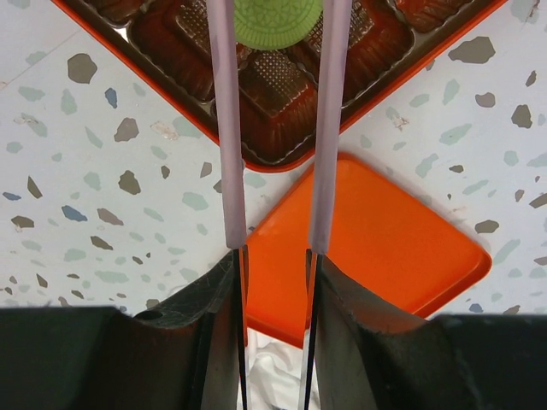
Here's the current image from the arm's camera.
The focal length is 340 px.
**Question:** what is distance of the point at (x=110, y=261) to the camera
Measure in cm. Just the number.
**Answer:** 28.3

**Question:** What distance is the point at (x=284, y=63) from the camera at, in cm? Just the number.
**Answer:** 18.5

**Question:** Estimate the true distance between the point at (x=110, y=261) and the point at (x=80, y=283). Measure in cm. Just the number.
**Answer:** 4.4

**Question:** What distance is the point at (x=402, y=273) from the camera at, in cm? Just the number.
**Answer:** 29.2

**Question:** What depth would a depth sensor at the camera report for the point at (x=164, y=345), in cm? Just the number.
**Answer:** 4.5

**Question:** Could you estimate how far the point at (x=273, y=160) is from the camera, in cm? Just the number.
**Answer:** 16.8

**Question:** how far away is the point at (x=523, y=278) from the camera in this shot
Measure in cm. Just the number.
**Answer:** 30.3

